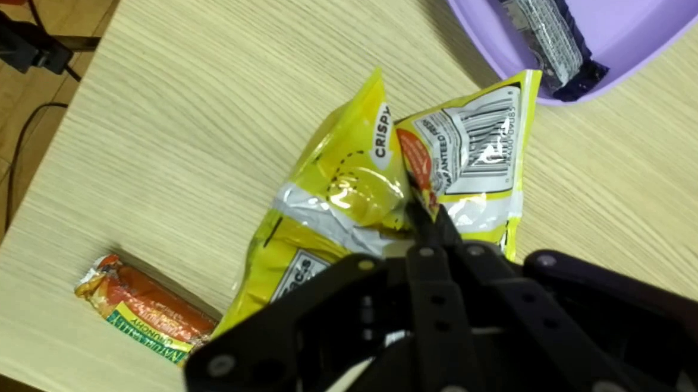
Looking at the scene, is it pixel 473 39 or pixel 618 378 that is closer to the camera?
pixel 618 378

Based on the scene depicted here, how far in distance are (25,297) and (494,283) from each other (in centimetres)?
38.9

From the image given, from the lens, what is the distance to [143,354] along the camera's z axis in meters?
0.378

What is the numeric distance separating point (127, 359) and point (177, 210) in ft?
0.486

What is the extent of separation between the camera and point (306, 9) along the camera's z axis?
299mm

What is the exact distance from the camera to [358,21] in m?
0.304

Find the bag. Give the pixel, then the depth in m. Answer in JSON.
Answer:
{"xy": [344, 200], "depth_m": 0.156}

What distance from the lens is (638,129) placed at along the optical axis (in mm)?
349

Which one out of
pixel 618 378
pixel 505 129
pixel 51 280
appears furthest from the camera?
pixel 51 280

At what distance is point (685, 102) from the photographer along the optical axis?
1.132 ft

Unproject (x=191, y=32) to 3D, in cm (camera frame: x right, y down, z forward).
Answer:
(-10.9, -11.3, 29.7)

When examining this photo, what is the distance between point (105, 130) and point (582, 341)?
1.078 ft

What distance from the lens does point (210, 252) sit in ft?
1.156

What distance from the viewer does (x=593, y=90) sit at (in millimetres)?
308

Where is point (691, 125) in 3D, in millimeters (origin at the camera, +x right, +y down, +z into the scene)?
(278, -58, 352)

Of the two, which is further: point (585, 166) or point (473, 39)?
point (585, 166)

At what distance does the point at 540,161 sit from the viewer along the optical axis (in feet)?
1.153

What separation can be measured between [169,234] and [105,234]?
0.049 m
